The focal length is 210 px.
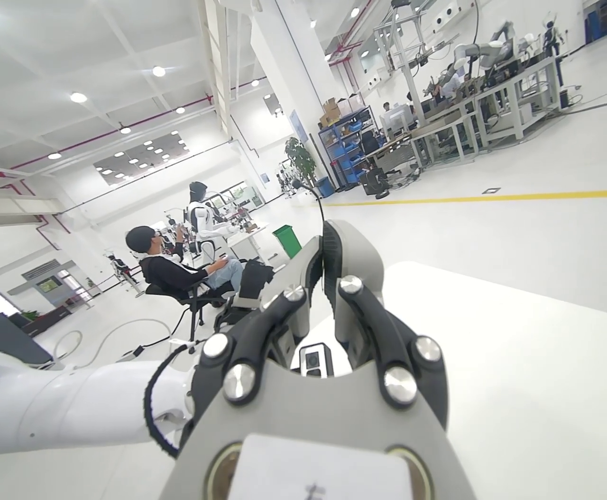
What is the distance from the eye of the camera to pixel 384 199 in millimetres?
3454

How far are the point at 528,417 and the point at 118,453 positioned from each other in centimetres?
227.4

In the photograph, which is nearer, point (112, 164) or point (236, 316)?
point (236, 316)

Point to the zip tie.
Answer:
[319,203]

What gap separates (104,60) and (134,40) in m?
0.70

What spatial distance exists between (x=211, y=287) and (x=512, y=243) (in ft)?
8.21

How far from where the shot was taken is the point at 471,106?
10.452 ft

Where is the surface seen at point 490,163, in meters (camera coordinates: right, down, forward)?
(2.172, -0.913, 2.717)

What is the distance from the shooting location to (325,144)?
487.0cm

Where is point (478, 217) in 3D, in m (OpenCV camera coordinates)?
(1.383, -0.145, 1.862)

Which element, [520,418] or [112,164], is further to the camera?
[112,164]

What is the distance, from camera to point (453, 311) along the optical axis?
41.5 cm

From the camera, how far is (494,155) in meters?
2.87

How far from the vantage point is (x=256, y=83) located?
6.42 meters

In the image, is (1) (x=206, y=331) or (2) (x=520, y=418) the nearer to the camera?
(2) (x=520, y=418)

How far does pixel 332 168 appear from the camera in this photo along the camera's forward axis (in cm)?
511.5

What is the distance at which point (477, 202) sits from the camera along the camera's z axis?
6.784 ft

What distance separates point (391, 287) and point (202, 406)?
555 millimetres
